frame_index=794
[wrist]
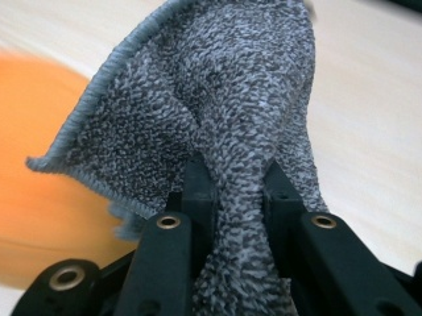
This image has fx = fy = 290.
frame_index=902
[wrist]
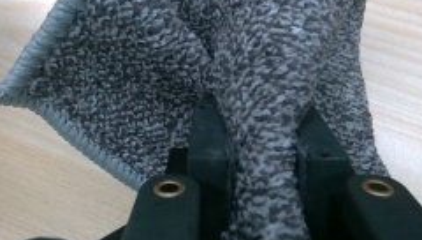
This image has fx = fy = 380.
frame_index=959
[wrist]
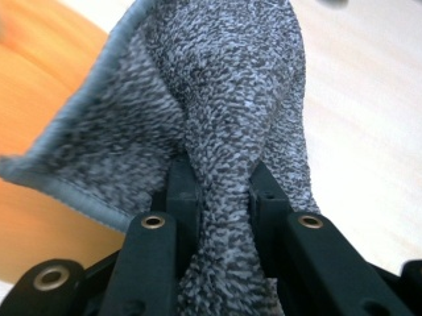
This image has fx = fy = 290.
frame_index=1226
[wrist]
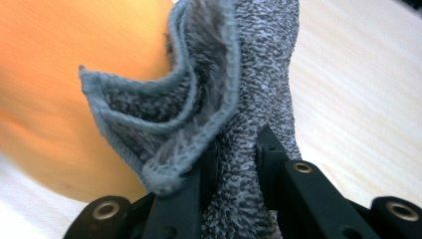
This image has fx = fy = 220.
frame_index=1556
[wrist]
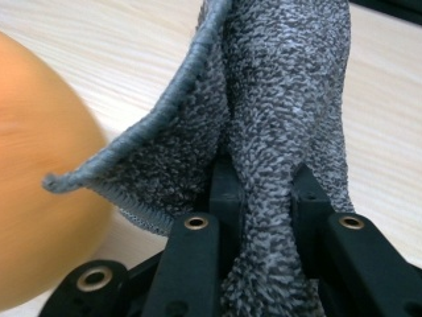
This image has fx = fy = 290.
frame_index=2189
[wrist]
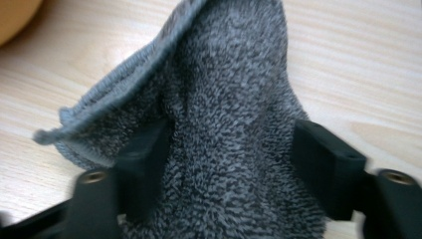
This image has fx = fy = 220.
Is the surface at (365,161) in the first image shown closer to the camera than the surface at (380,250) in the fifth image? no
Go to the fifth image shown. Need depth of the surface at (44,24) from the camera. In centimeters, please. 34.0 cm
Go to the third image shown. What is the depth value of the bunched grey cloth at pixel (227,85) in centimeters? 9.2 cm
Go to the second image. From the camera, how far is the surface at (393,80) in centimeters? 20.6 cm
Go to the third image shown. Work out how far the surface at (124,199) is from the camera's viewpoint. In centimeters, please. 10.9 cm
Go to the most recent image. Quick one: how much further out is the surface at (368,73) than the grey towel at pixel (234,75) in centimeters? 6.7 cm
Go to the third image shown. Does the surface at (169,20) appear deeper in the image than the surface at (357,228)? no
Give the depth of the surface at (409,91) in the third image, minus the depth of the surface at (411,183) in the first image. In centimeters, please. 5.4 cm
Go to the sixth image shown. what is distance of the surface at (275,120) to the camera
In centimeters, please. 11.3 cm
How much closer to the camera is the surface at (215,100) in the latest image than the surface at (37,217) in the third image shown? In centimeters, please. 7.8 cm
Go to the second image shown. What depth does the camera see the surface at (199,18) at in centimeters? 10.7 cm
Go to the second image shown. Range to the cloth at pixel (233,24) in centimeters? 9.4 cm
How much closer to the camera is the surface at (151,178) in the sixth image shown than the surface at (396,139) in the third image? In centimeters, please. 19.3 cm
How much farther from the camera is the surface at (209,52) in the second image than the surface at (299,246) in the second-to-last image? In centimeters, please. 3.3 cm
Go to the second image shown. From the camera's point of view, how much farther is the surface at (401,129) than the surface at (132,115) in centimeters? 6.6 cm
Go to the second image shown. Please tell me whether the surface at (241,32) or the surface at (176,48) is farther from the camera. the surface at (176,48)
